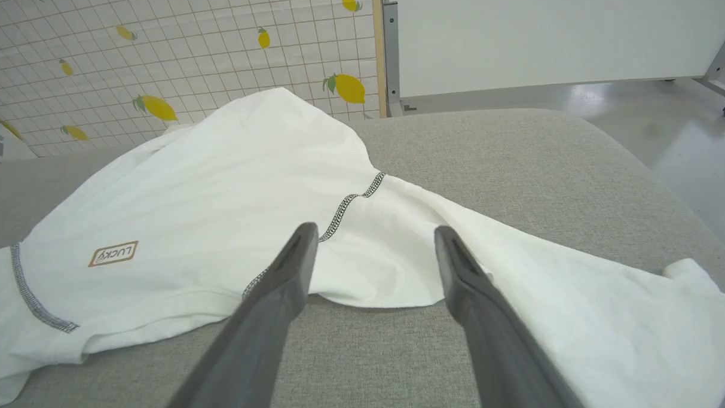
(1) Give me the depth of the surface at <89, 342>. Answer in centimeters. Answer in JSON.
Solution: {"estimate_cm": 20.3}
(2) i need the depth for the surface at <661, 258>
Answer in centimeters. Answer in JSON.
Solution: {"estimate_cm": 22.6}
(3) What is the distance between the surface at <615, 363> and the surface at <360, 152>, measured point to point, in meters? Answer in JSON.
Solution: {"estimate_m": 0.274}
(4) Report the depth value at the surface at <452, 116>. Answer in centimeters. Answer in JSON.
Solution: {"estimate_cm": 41.1}
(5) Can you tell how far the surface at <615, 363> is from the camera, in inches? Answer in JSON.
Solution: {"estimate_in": 6.6}
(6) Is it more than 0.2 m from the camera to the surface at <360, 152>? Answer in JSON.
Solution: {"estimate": true}
